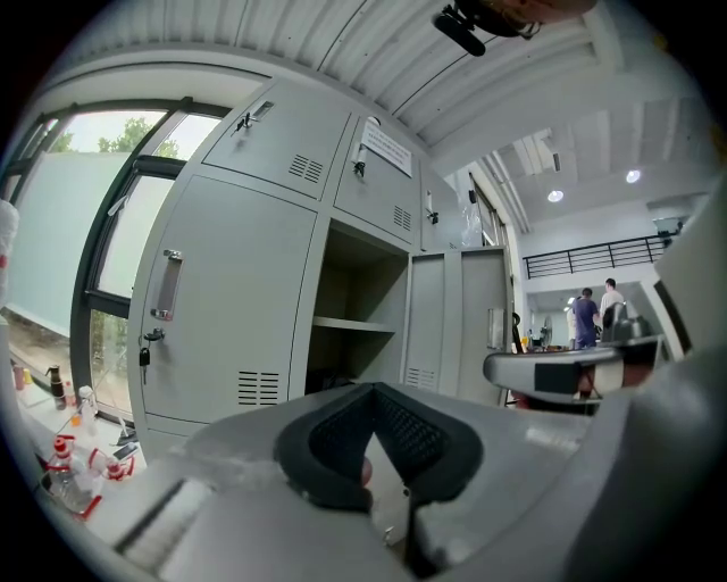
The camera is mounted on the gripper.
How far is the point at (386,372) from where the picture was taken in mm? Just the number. 469
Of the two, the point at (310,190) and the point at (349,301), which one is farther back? point at (349,301)
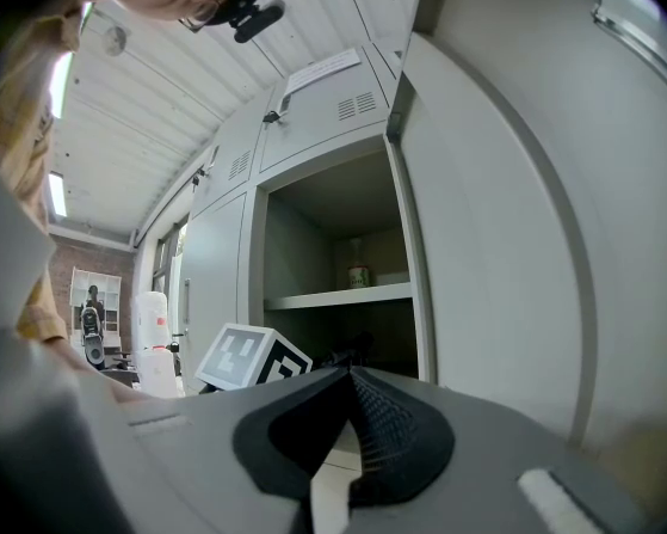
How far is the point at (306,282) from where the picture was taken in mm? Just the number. 450
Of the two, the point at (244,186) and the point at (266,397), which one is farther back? point at (244,186)
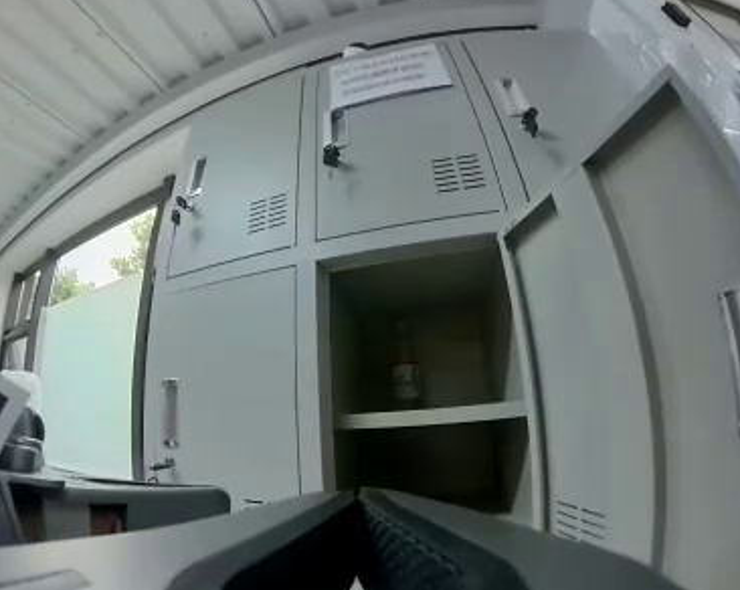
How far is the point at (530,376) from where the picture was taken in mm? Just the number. 295
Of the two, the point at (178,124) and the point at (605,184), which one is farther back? point at (178,124)
